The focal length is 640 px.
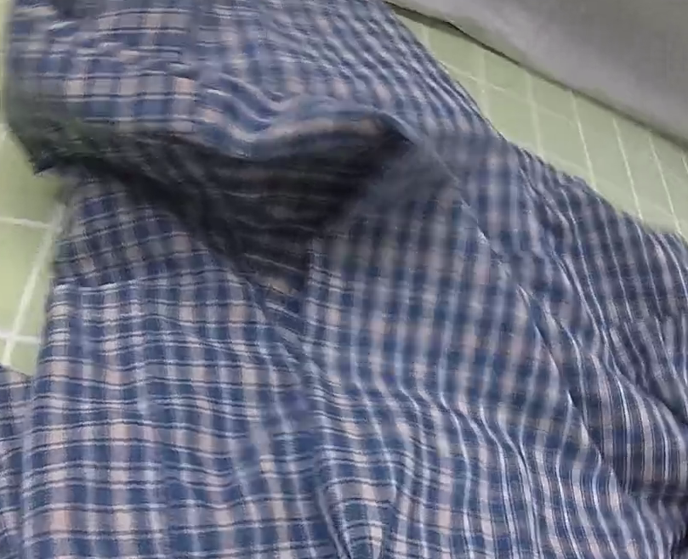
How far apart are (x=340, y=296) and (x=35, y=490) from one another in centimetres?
12.5

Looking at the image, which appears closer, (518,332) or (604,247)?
(518,332)

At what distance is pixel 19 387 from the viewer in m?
0.189

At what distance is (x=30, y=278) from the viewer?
214 millimetres

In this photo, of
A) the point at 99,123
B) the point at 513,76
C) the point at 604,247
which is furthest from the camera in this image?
the point at 513,76

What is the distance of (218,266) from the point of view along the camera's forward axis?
225 mm

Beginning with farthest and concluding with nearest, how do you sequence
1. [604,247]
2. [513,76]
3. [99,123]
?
[513,76] → [604,247] → [99,123]

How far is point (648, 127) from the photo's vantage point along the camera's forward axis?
439 mm

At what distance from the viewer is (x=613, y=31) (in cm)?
38.0

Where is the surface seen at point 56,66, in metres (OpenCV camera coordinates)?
(-0.094, -0.076, 0.189)

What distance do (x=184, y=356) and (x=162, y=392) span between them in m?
0.015

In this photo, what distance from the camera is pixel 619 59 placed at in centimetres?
39.8

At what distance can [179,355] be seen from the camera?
20.7cm

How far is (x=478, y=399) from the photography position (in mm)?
222

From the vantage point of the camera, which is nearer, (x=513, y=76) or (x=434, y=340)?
(x=434, y=340)

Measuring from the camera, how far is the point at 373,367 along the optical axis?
0.730ft

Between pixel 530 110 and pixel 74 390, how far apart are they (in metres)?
0.316

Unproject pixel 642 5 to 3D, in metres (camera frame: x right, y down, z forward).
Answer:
(0.185, -0.189, 0.353)

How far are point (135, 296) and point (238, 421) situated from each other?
5.7 cm

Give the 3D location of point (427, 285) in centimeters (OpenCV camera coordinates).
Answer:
(3.0, 0.2, 23.0)

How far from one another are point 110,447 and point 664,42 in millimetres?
408

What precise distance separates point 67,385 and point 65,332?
1.9cm
